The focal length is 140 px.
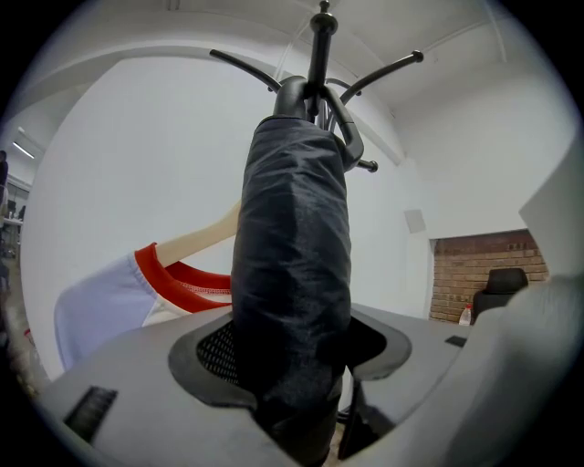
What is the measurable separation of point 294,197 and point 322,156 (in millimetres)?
37

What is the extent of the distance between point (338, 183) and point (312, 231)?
39 mm

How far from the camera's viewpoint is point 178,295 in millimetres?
97

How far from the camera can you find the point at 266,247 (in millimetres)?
65

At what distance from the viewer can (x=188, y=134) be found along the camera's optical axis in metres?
0.340

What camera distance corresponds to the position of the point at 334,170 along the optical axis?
8.2 cm

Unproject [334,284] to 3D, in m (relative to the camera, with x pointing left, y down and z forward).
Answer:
(-0.022, 0.027, 0.068)

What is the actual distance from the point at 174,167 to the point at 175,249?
0.401 metres

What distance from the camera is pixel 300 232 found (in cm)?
6.5

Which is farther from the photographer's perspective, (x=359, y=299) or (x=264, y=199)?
(x=359, y=299)

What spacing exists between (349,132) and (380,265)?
0.841m

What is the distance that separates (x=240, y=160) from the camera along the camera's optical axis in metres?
0.417

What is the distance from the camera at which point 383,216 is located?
804 mm

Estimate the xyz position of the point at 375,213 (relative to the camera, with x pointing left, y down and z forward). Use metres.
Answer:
(-0.501, -0.116, 0.754)

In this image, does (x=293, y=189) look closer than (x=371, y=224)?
Yes

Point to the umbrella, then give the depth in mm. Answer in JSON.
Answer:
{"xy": [292, 275], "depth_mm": 61}

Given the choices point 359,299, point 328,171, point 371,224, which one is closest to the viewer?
point 328,171

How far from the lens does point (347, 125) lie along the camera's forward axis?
10.2cm
